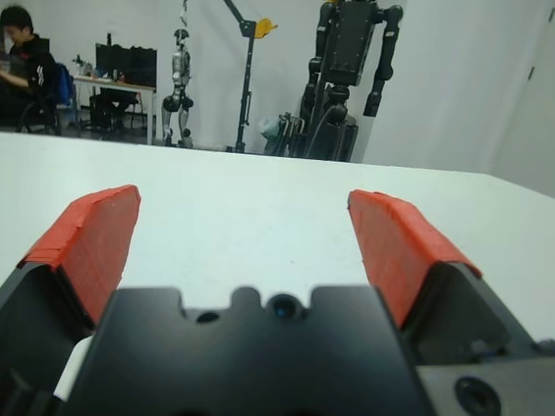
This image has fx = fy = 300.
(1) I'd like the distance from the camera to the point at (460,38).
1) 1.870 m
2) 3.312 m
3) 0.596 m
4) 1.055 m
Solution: 2
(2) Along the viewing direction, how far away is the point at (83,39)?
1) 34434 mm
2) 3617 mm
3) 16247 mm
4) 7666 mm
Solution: 2
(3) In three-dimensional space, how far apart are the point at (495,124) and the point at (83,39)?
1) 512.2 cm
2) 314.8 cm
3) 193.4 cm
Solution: 1
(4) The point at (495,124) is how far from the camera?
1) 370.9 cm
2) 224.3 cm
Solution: 1
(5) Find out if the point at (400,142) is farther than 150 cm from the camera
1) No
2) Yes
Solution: 2
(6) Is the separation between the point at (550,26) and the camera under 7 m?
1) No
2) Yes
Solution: 2
